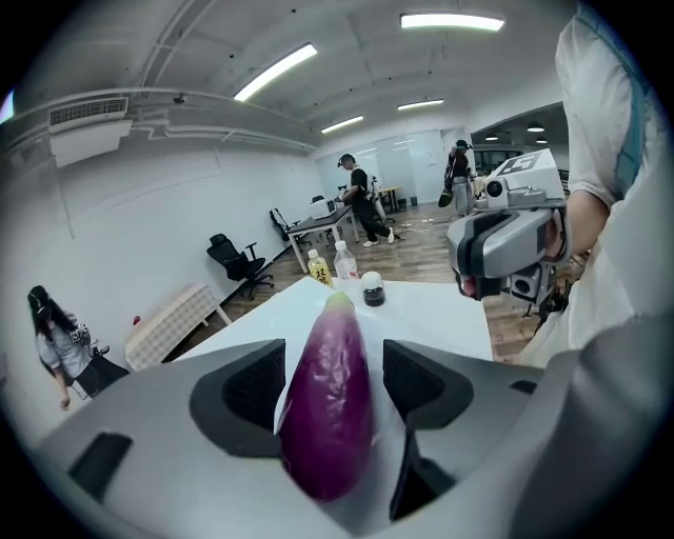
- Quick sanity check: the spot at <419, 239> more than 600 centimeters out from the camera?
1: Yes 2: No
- 2: No
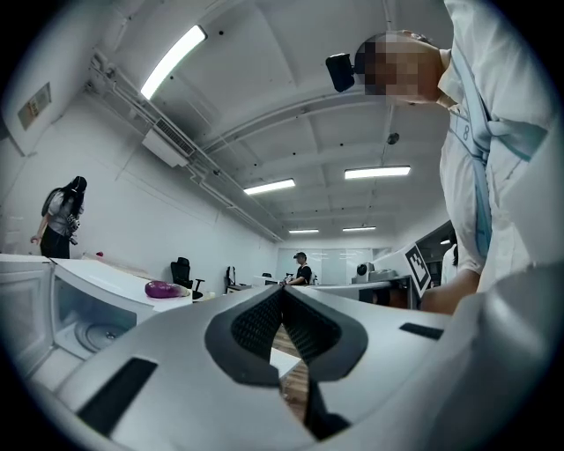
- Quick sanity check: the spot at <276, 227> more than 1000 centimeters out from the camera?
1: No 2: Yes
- 1: No
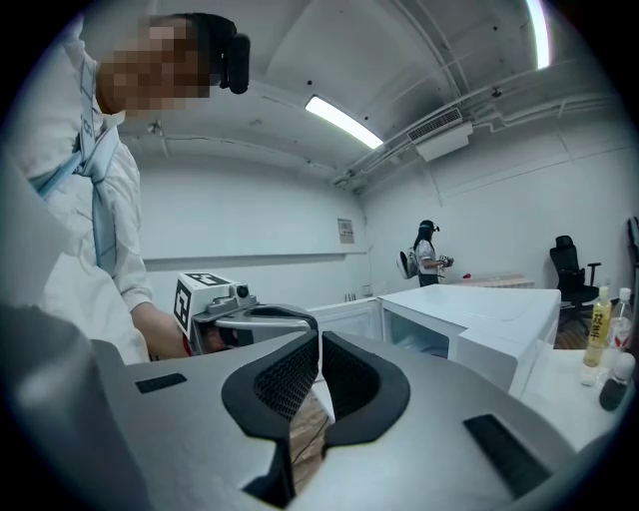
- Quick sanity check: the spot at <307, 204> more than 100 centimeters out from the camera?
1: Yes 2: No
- 1: Yes
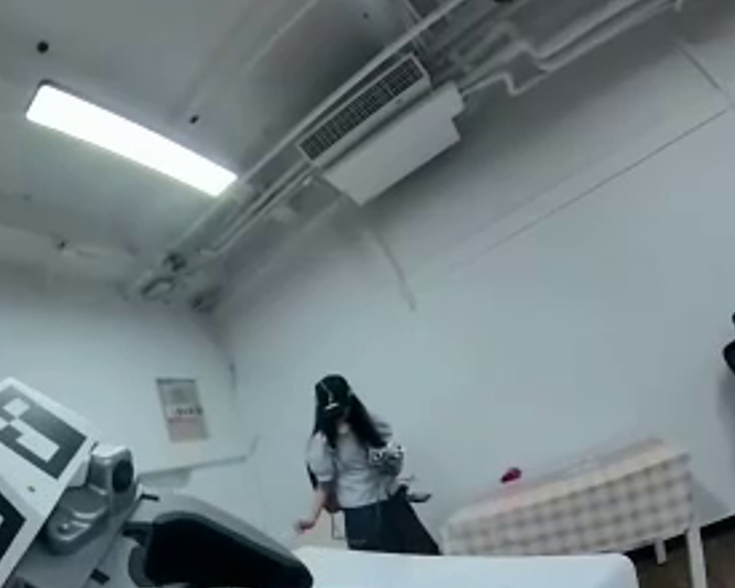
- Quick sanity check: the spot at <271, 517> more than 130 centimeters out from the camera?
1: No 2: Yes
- 2: Yes
